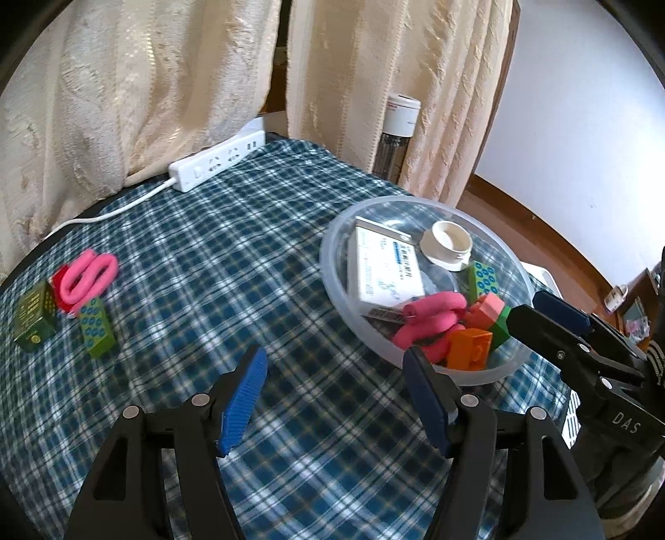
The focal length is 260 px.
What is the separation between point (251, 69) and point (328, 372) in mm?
389

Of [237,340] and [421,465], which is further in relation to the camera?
[237,340]

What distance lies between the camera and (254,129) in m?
0.388

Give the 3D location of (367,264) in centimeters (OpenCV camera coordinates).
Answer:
(2.7, -1.4, 20.6)

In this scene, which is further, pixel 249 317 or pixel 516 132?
pixel 516 132

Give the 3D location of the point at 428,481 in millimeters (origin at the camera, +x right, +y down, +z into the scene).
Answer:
(65, 138, 127)

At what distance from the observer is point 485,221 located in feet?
5.917

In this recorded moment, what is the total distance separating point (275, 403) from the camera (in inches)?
6.23

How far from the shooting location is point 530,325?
0.105m

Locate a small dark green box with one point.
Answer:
(33,318)

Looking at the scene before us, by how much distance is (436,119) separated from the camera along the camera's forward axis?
81.4cm

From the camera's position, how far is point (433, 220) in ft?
0.997

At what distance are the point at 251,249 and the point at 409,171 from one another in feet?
2.517

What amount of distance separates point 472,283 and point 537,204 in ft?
8.042

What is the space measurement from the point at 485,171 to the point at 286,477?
269.1 centimetres

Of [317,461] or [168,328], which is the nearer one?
[317,461]

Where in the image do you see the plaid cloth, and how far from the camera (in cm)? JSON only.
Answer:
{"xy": [233, 266], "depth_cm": 23.2}

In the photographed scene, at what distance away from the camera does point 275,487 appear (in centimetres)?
11.9

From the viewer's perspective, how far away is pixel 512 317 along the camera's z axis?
115 millimetres
